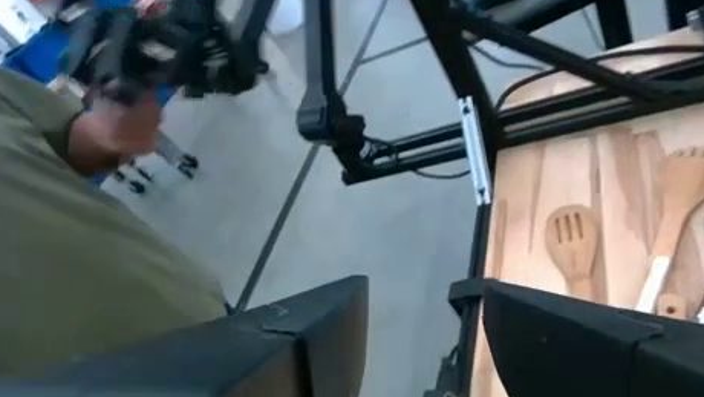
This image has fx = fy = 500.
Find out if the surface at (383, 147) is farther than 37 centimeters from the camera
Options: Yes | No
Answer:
Yes
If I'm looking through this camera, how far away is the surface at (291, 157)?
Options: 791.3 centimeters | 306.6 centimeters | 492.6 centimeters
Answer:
306.6 centimeters
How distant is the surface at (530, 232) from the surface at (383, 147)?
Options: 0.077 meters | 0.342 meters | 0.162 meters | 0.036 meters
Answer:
0.342 meters
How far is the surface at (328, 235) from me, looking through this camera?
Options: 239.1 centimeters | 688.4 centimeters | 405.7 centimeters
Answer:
239.1 centimeters
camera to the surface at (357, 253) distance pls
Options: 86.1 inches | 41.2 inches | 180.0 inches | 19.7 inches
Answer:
86.1 inches
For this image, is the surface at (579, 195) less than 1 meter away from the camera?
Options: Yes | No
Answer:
Yes
